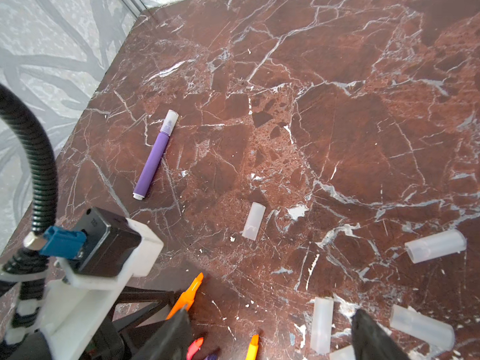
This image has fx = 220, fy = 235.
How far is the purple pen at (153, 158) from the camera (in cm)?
31.4
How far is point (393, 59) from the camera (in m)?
0.24
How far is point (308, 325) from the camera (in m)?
0.19
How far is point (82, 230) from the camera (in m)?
0.14
